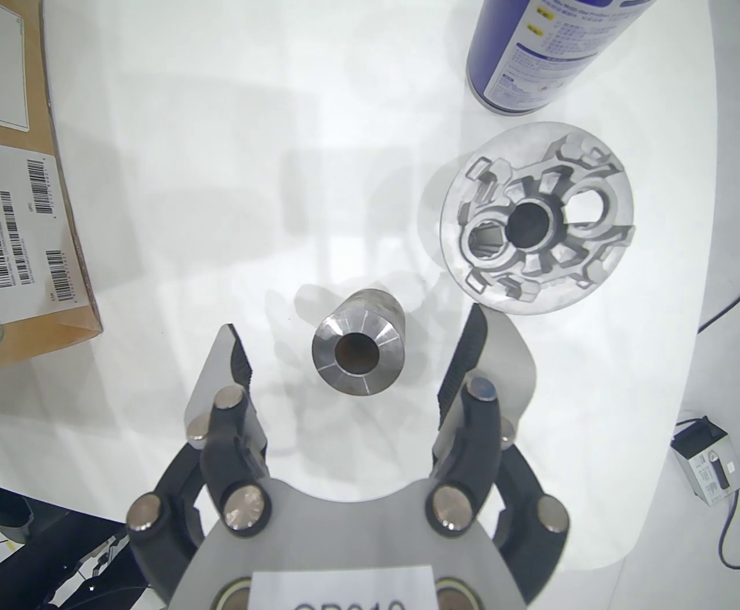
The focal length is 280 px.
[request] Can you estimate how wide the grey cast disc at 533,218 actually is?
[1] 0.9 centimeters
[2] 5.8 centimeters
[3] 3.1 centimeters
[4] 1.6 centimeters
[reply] 2
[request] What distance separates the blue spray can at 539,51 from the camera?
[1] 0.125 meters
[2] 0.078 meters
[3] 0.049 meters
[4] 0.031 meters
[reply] 2
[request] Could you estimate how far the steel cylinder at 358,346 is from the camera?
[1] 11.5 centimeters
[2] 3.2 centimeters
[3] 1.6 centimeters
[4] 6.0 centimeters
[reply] 1
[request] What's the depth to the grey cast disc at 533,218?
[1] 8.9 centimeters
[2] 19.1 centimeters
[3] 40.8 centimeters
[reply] 1
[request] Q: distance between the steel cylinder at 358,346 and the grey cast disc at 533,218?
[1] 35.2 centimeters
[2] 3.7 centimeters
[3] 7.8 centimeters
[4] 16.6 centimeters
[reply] 3
